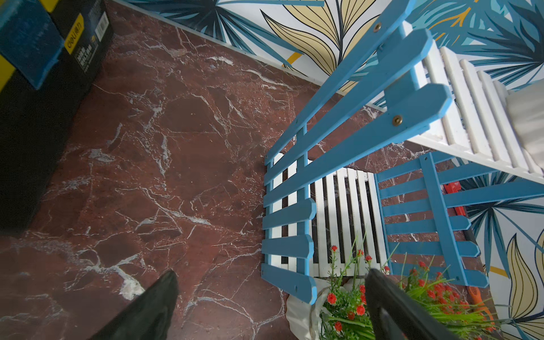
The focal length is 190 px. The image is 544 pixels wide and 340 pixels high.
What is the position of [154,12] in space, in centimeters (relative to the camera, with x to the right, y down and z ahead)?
(-24.6, -30.9, 40.1)

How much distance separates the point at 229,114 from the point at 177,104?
0.10 metres

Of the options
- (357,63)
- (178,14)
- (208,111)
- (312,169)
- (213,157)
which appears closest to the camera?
(357,63)

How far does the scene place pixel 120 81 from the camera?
324 millimetres

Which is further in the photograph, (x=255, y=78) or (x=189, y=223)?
(x=255, y=78)

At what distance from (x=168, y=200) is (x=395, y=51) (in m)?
0.32

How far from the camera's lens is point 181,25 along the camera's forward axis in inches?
16.21

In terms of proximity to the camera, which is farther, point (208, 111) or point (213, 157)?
point (208, 111)

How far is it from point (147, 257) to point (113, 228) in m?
0.06

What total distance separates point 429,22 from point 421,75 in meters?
0.44

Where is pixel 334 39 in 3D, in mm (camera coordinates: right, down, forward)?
(150, -287, 451)

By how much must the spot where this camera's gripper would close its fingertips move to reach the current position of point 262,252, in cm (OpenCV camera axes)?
(-1.5, 8.2, 22.9)

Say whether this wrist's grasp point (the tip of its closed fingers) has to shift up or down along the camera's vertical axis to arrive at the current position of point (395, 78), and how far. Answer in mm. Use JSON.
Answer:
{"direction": "up", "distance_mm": 109}

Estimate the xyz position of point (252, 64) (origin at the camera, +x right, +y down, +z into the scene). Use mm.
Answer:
(-44, -233, 452)

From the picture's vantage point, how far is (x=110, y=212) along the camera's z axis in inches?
10.51

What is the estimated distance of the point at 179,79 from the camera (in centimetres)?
36.8

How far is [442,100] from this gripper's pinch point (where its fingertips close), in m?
0.12

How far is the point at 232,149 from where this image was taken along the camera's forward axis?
1.204 feet

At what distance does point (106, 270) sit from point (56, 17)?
0.28 metres

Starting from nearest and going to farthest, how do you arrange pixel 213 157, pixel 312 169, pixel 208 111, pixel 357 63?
pixel 357 63
pixel 312 169
pixel 213 157
pixel 208 111

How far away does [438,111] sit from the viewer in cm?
10.2

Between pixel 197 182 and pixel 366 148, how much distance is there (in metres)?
0.27

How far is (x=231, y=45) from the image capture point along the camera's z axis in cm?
46.6

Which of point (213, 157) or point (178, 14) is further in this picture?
point (178, 14)

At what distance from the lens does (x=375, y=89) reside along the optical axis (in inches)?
5.65

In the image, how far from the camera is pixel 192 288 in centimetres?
27.8

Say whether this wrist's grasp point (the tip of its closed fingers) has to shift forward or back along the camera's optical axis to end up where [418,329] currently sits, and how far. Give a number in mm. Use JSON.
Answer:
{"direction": "back", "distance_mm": 32}
